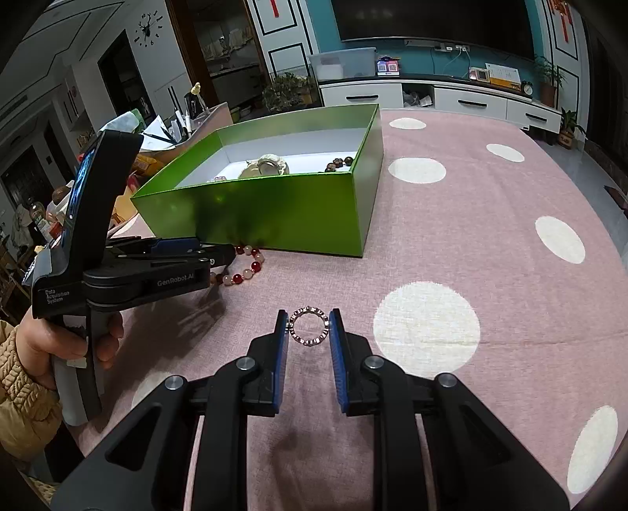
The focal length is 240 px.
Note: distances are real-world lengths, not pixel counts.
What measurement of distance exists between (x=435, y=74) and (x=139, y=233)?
7.101 feet

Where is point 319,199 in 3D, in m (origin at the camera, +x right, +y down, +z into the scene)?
(0.006, -0.036, 0.156)

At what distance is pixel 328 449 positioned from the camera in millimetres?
98

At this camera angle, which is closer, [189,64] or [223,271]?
[223,271]

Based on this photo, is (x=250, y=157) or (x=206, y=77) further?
(x=206, y=77)

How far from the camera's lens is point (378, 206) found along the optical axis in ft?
0.746

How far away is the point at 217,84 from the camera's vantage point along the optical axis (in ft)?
7.664

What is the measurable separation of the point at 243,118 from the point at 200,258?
349.1 cm

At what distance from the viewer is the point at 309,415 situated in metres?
0.115

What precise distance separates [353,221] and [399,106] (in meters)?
1.750

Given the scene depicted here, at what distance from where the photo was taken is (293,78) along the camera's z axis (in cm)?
155.9

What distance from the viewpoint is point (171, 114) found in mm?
2228

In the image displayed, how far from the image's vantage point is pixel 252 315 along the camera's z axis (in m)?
0.172

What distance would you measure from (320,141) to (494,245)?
26.7 cm

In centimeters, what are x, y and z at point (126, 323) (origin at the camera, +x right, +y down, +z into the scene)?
(-19.4, 7.2, 19.2)

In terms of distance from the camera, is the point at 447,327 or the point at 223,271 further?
the point at 223,271

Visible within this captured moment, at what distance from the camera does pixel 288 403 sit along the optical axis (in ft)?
0.399

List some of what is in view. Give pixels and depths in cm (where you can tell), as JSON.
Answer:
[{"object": "box", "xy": [274, 213], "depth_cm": 17.8}, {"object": "small silver ring bracelet", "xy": [309, 326]}]
